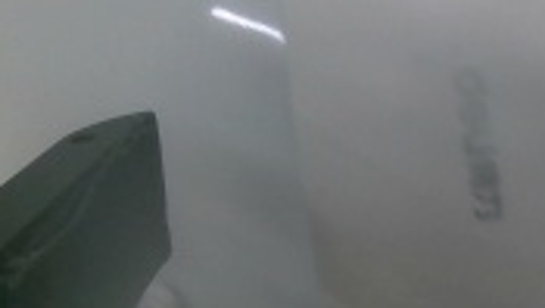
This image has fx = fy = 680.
need distance the point at 381,4 to the point at 29,10
(in centimetres) Just the number. 10.8
what depth is the point at 474,141 at
(in centimetres) Just the number. 8.7
What is the Euclidean distance between the point at 129,70 and the point at 70,60, in centimetres? Just the number. 1.6
How much further from the lens than the point at 303,32 is the point at 29,10, in centimetres? Just the number. 7.6
i need the depth for the point at 129,70
(in centimetres) Just the number. 16.0
How far would I have to move to get from the point at 474,141 to the point at 303,32 in a straight line, in centimetres? Just the number. 2.8
Can you tell how far the point at 241,228 is from the camera, in centimetres? Just the number. 15.0
